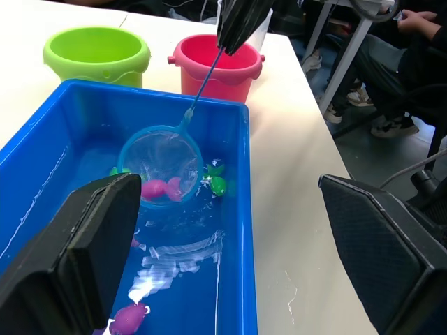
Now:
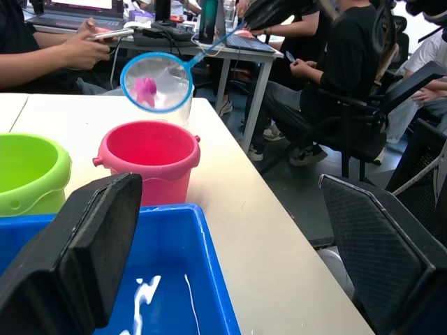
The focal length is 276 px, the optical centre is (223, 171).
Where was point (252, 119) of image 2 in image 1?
[338, 76]
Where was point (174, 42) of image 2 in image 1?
out of view
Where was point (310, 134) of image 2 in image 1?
[402, 100]
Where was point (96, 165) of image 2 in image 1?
[169, 62]
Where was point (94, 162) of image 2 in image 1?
[168, 59]
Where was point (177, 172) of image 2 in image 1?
[236, 78]
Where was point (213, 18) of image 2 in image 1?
out of view
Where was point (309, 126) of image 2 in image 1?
[403, 92]
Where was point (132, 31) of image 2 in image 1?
out of view
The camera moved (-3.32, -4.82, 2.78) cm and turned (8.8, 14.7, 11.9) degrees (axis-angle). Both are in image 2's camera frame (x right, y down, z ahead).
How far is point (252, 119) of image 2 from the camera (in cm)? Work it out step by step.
In image 1: (338, 76)
Lens distortion: small
With the camera's turn undone = (338, 76) rotated by (-8.8, -14.7, -11.9) degrees = (244, 113)
Shift in x = 244 - 252 = -8 px, too small to triangulate
Depth by eye ≈ 142.8 cm
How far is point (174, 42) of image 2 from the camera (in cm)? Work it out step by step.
In image 1: out of view, so can't triangulate
Depth by eye ≈ 103.7 cm
